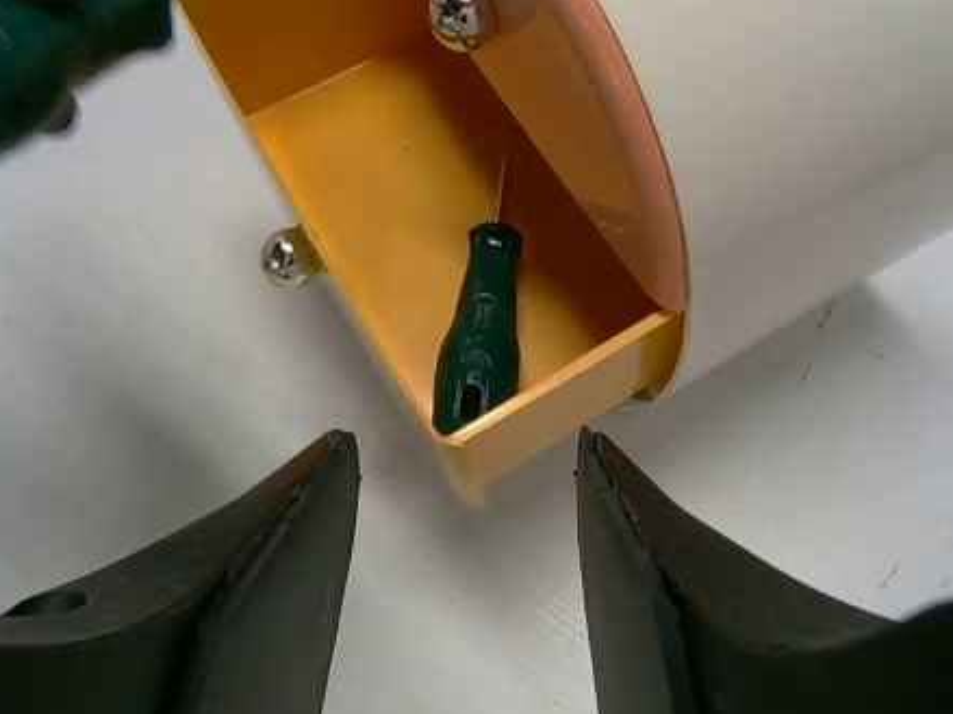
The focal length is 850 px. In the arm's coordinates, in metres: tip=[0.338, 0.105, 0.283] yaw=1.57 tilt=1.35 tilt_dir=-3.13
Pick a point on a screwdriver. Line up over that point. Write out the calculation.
Screwdriver: pixel (480, 354)
Where the gripper would land: (522, 652)
Gap right in the image ≈ -0.010 m
Gap up in the image ≈ 0.086 m
Image right, in the arm's axes = (cos(yaw), sin(yaw)) = (cos(1.57), sin(1.57)) = (0.001, 1.000)
Image up, in the arm's axes = (-sin(yaw), cos(yaw)) = (-1.000, 0.001)
Move = gap right * image right + gap up * image up = -0.010 * (0.001, 1.000) + 0.086 * (-1.000, 0.001) = (-0.086, -0.010) m
Target = tip + move = (0.338, 0.105) + (-0.086, -0.010) = (0.252, 0.095) m
Distance to move = sqrt((-0.086)^2 + (-0.010)^2) = 0.087 m
Already lined up (within 0.02 m)? 0.087 >= 0.02, so no
